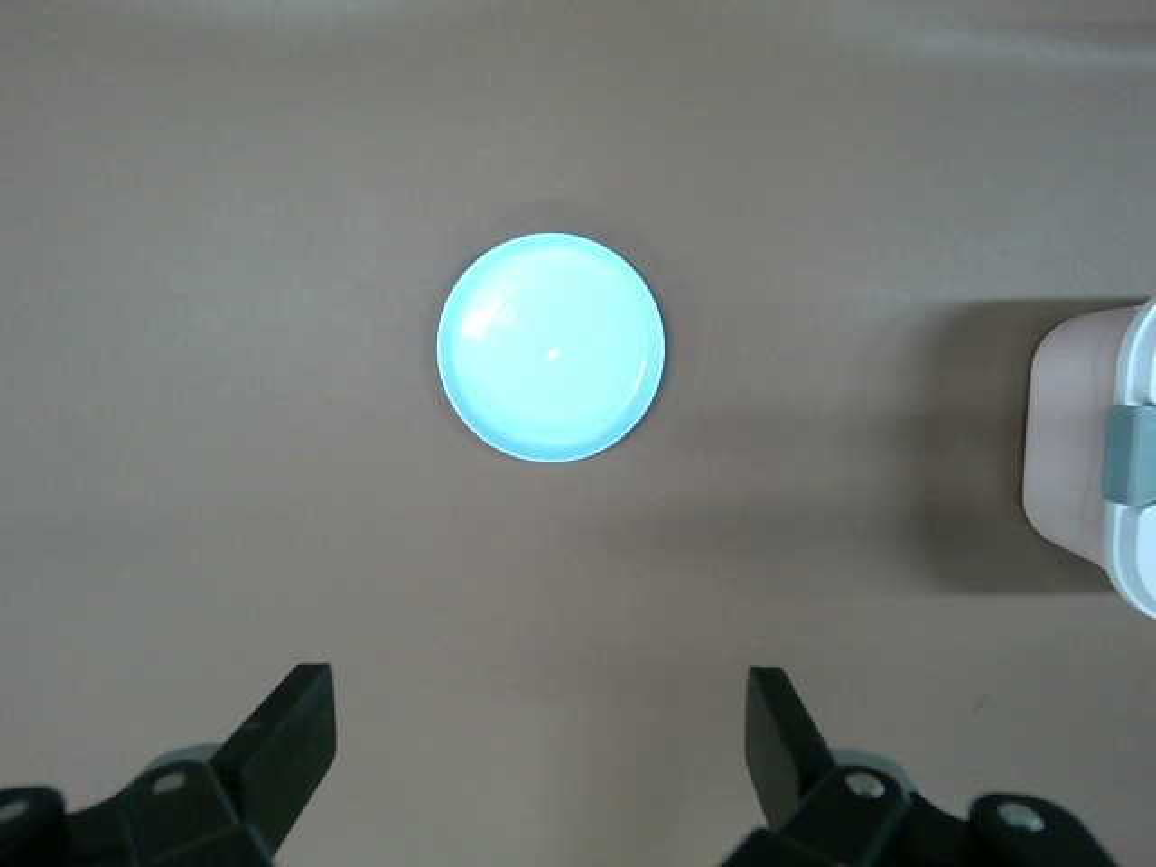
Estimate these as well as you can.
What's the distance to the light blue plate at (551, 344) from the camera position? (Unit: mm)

582

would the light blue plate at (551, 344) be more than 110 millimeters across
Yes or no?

yes

